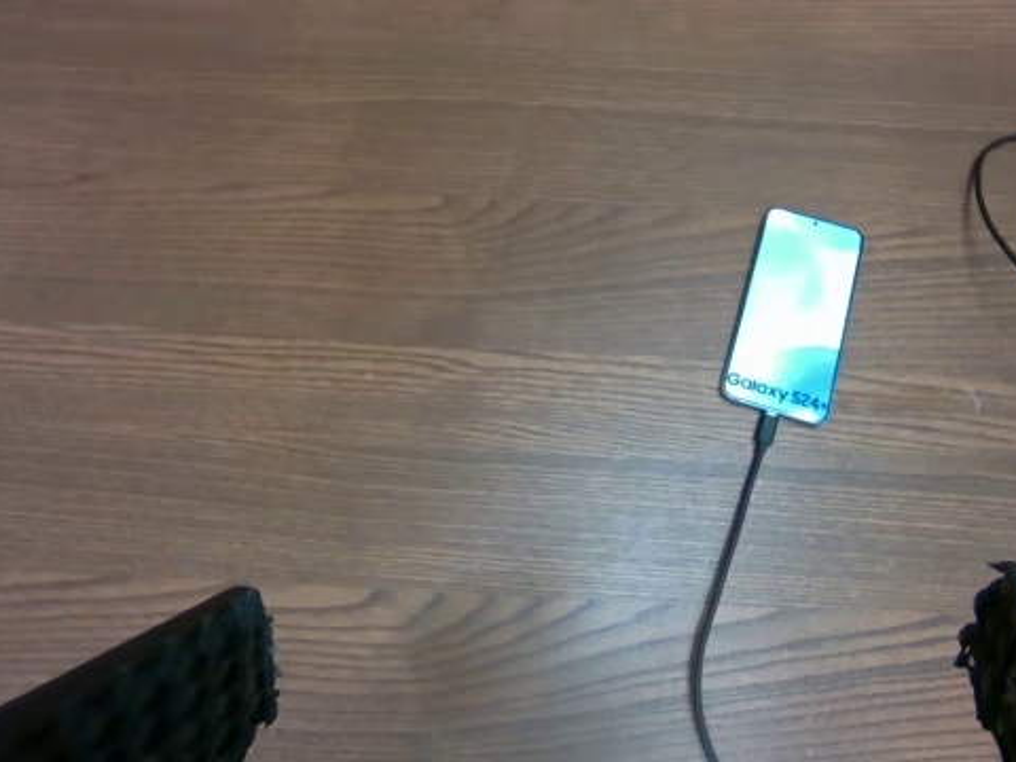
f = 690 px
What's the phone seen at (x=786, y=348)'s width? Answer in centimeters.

7.5 centimeters

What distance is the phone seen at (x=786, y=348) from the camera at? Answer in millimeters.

482 millimeters

